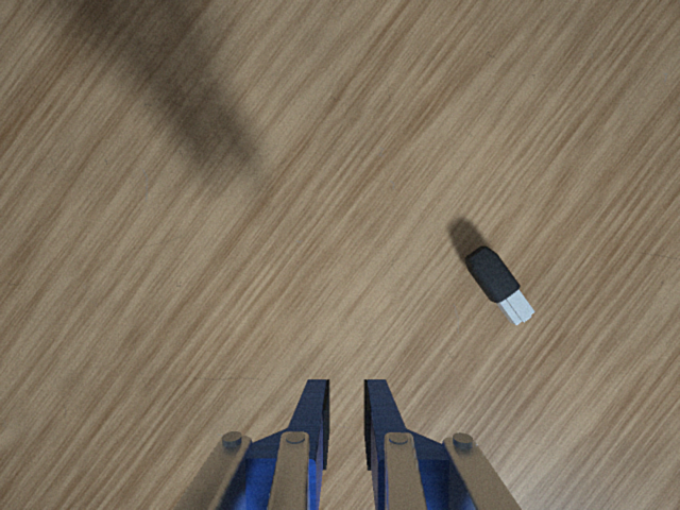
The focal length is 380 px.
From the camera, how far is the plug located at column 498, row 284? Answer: Roughly 186 mm.
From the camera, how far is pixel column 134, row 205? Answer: Roughly 197 mm.
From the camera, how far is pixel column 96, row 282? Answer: Roughly 198 mm.
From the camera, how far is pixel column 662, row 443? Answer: Roughly 201 mm.
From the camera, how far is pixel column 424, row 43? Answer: Roughly 196 mm.
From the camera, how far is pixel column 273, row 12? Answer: Roughly 196 mm.
